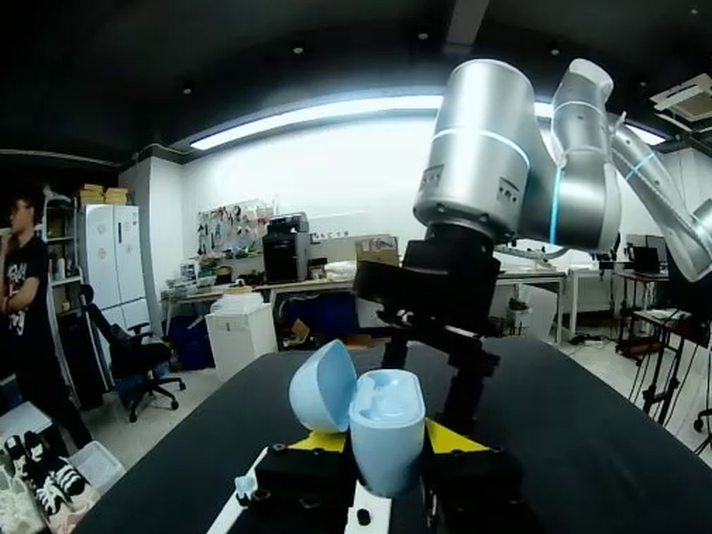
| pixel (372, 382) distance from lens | 11 centimeters |
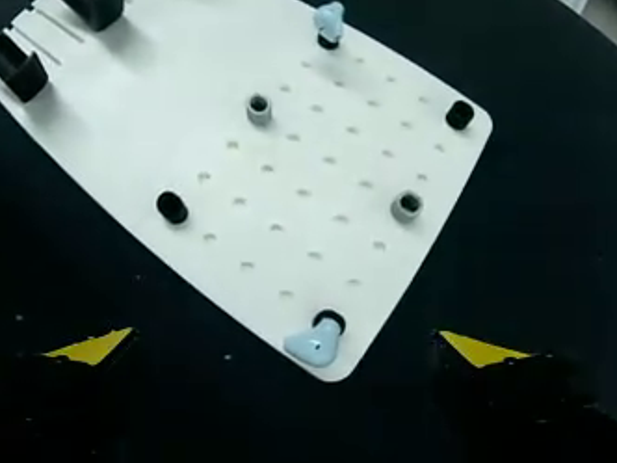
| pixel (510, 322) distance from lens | 17 centimeters |
